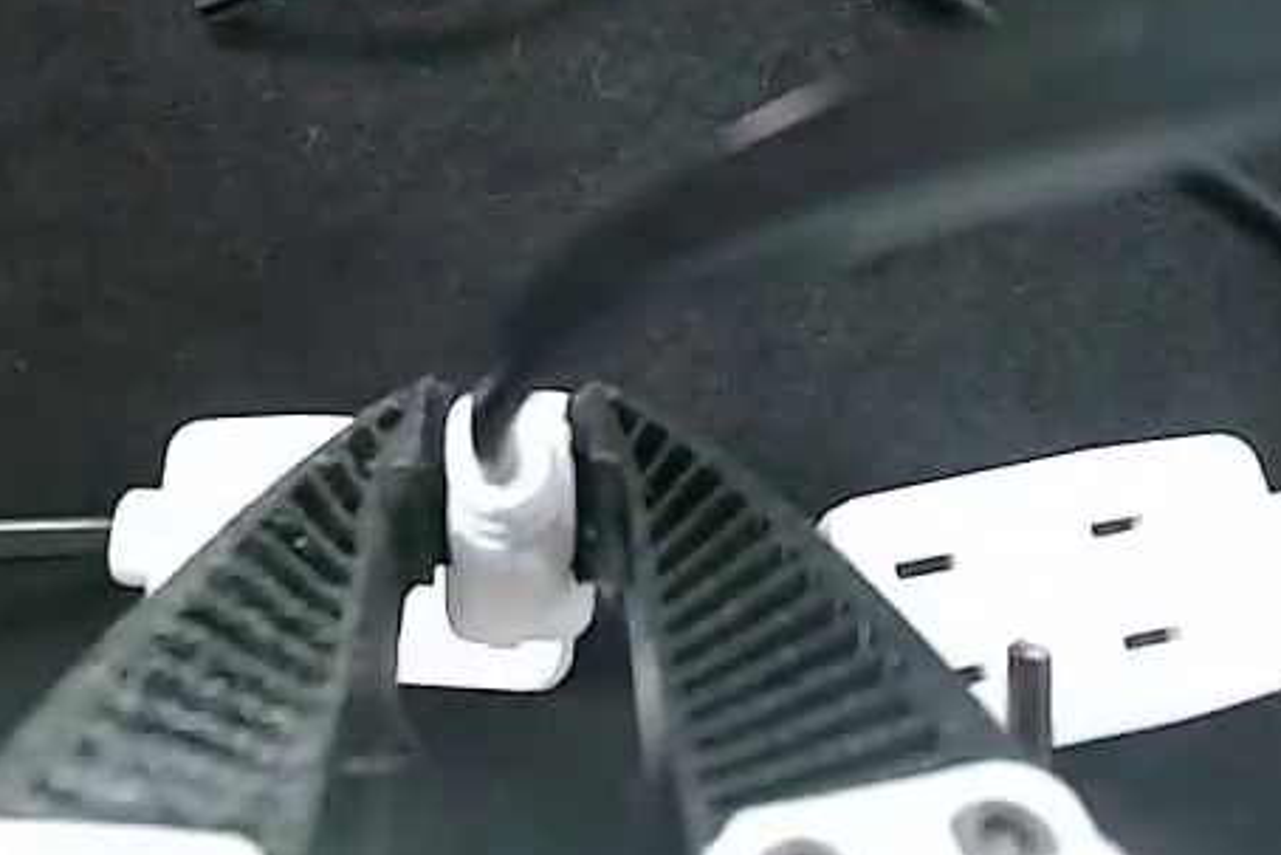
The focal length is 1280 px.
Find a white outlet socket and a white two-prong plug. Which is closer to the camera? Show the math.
White outlet socket: at (224, 475), depth ≈ 15.2 cm
White two-prong plug: at (506, 540), depth ≈ 12.0 cm
Comparison: 12.0 < 15.2
Answer: white two-prong plug
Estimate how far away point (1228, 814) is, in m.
0.147
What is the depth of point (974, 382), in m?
0.164
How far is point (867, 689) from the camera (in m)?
0.090
